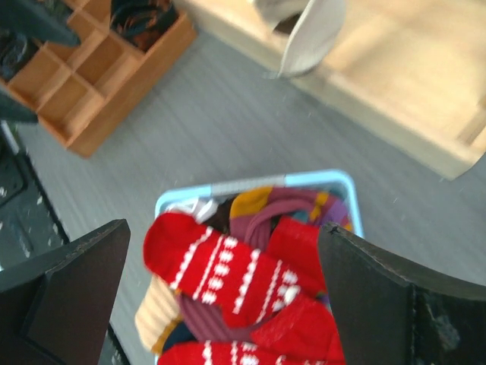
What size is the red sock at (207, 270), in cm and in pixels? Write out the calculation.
True size ≈ 14.8 cm
Edge pixels: (145, 239), (281, 307)
Apparent size = √((281 - 145)² + (307 - 239)²) = 152 px
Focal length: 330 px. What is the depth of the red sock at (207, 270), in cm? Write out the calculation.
Depth = focal length · true size / apparent size = 330 · 14.8 / 152 = 32.1 cm
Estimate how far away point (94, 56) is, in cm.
50.7
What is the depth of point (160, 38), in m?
0.47
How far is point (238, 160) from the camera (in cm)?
44.7
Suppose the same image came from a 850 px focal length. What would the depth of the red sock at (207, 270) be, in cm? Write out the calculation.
Depth = focal length · true size / apparent size = 850 · 14.8 / 152 = 82.8 cm
